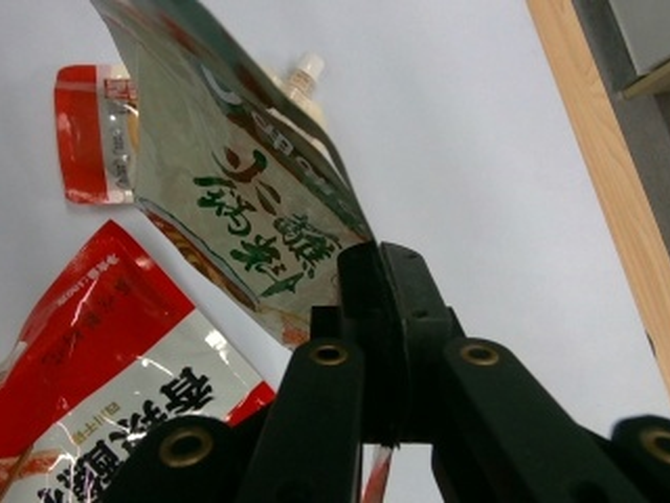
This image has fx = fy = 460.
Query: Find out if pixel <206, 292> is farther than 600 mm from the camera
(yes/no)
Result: no
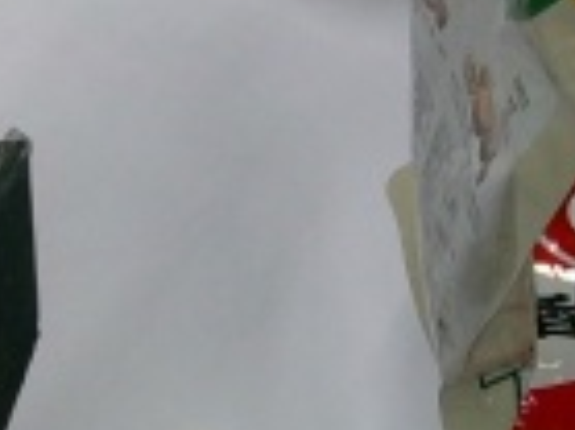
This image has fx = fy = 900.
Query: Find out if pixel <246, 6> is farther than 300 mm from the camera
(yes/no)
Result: yes
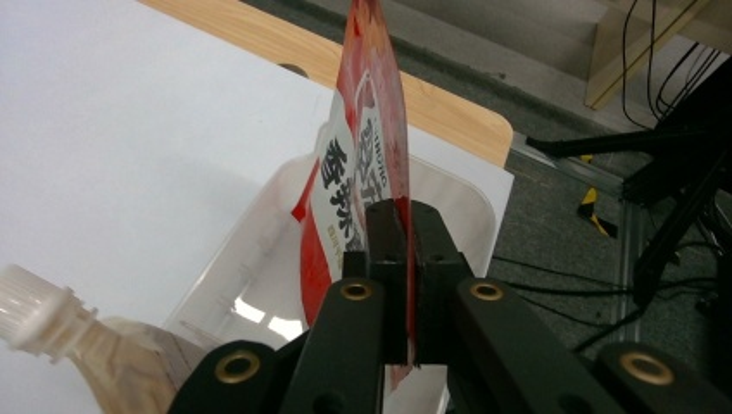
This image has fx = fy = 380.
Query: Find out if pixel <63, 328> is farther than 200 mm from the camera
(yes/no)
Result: no
